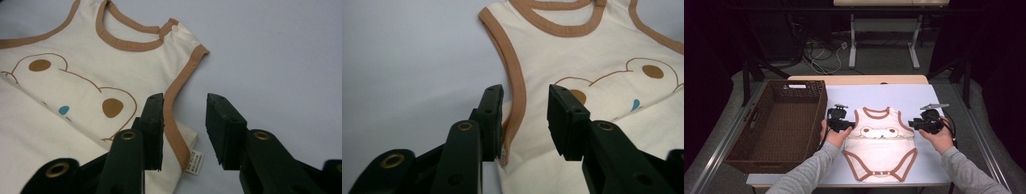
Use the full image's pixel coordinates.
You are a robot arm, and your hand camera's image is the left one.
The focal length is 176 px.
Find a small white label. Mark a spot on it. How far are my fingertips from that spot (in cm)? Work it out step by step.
Where the fingertips would meet: at (184, 110), depth ~ 11.2 cm
Small white label: at (195, 161), depth ~ 15.6 cm
Ahead = object depth - fingertip depth = 15.6 - 11.2 = 4.4 cm
Right of the fingertips ~ 1.3 cm
Down from the fingertips ~ 5.0 cm
Distance = sqrt(ahead**2 + right**2 + down**2) = sqrt(4.4**2 + 1.3**2 + 5.0**2) = 6.8 cm
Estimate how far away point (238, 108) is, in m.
0.173
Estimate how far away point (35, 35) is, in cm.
24.7
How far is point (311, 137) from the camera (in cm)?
15.6
